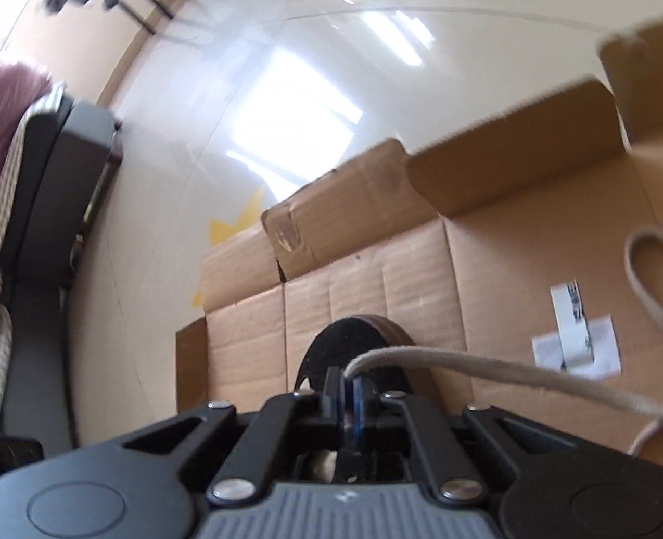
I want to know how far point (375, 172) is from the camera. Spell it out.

Two hundred fifty-nine millimetres

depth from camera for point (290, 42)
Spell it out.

Four hundred ninety millimetres

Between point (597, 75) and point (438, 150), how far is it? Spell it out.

One hundred forty millimetres

